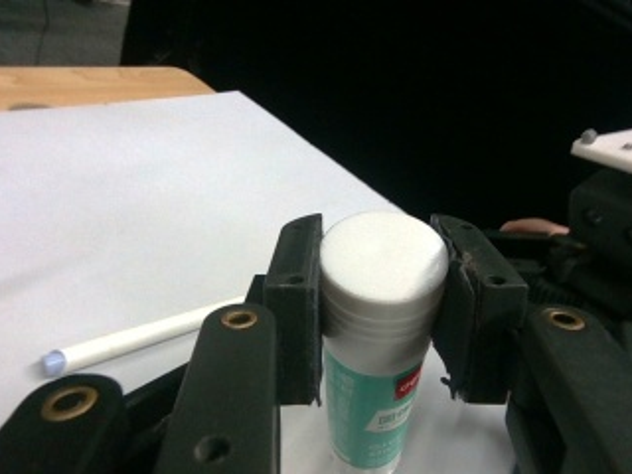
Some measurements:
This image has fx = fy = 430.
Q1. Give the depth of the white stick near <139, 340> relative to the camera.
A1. 23.7 centimeters.

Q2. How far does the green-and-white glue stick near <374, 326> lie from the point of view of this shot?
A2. 8.6 centimeters.

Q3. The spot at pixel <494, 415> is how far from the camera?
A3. 32.6 centimeters.

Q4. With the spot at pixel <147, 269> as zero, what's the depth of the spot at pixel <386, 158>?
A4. 83.6 centimeters.

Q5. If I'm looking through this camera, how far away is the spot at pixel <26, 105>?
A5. 39.1 centimeters.

